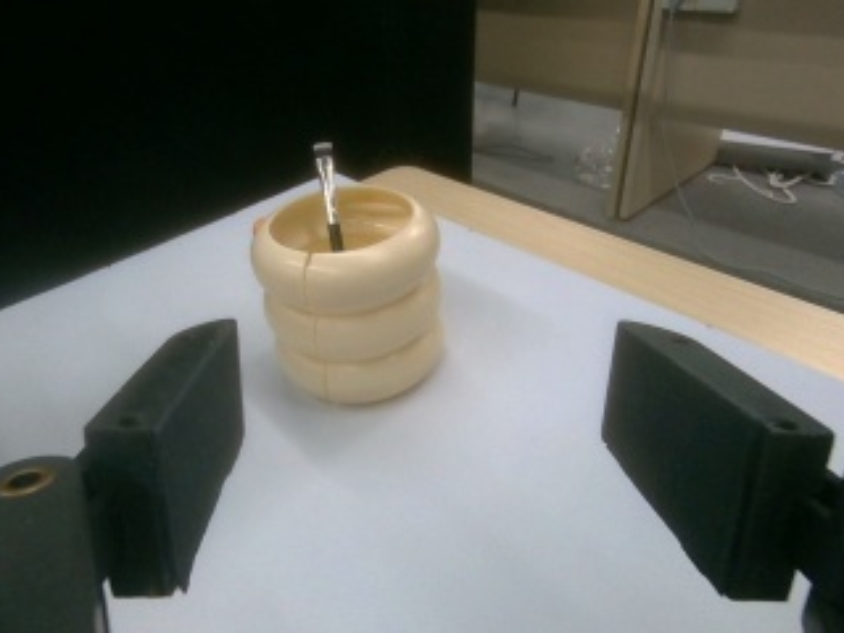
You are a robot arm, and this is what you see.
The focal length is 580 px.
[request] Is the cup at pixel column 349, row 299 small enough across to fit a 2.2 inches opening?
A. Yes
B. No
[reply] B. No
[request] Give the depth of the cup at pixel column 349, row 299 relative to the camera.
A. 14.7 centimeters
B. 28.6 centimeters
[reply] B. 28.6 centimeters
